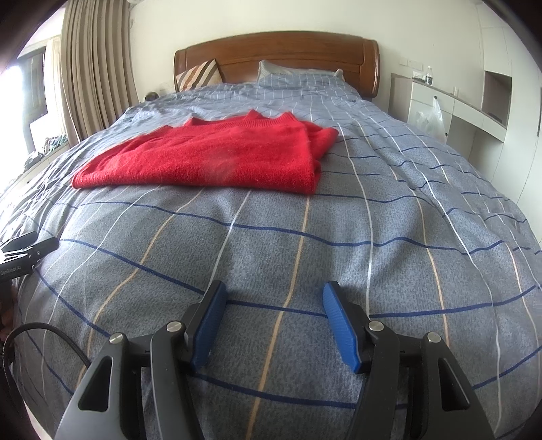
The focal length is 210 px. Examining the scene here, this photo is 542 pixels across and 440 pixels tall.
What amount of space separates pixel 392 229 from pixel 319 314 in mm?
80

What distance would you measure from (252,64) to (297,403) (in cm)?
189.4

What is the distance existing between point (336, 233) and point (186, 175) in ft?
0.445

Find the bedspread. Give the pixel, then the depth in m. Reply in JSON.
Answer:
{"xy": [389, 210], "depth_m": 0.145}

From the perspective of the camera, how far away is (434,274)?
9.6 cm

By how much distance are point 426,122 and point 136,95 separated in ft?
9.416

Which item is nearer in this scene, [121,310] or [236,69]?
[121,310]

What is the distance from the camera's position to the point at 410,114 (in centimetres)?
107.4

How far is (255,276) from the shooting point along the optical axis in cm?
11.1

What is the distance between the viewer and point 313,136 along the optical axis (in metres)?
0.243

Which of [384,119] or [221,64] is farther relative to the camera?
[221,64]

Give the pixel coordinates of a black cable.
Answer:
[43, 326]

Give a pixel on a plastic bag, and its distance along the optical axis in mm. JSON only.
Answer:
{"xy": [432, 118], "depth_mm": 995}

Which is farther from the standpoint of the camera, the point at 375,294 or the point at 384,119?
the point at 384,119

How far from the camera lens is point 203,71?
1304mm

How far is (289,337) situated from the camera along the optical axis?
0.086 m

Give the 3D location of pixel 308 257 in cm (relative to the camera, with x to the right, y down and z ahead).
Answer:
(2.0, 1.5, 12.0)

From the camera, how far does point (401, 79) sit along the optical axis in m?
1.073

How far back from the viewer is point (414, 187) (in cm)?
18.8

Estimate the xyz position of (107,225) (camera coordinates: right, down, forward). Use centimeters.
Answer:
(-13.6, -0.6, 13.2)
